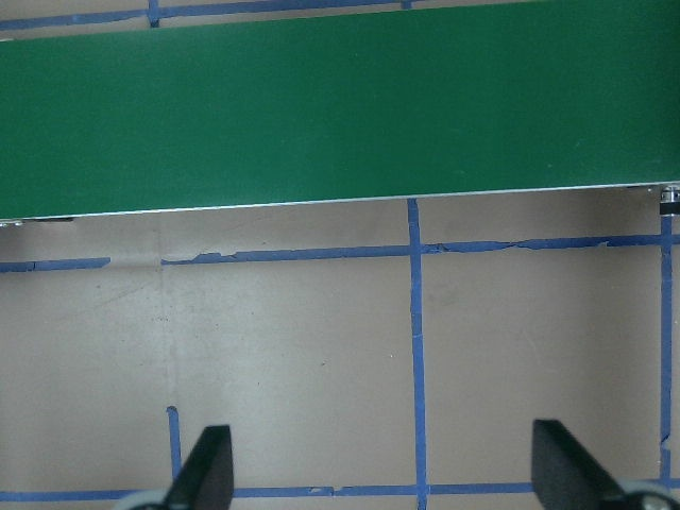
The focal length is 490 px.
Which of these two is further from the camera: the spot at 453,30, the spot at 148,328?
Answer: the spot at 148,328
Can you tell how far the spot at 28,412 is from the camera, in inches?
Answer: 19.7 inches
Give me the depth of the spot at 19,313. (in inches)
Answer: 19.5 inches
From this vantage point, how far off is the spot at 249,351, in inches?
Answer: 19.3 inches
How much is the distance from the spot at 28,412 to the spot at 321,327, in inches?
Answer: 12.4 inches
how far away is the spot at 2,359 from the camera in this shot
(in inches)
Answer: 19.7 inches
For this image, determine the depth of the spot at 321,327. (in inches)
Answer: 19.1 inches
